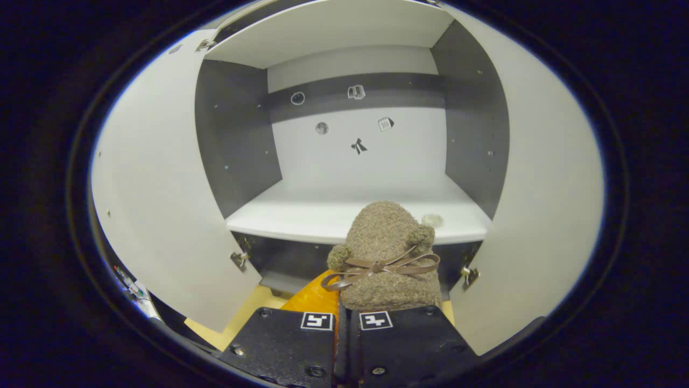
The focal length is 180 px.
please estimate depth for point (400, 79)
a: 179 millimetres
b: 611 millimetres
c: 331 millimetres
c
Point (416, 300) is how far from the camera?
a: 19 millimetres
b: 40 millimetres
c: 9 millimetres
d: 82 millimetres
d
Can you measure point (224, 130) to point (461, 223)?
a: 485 millimetres
b: 773 millimetres
a
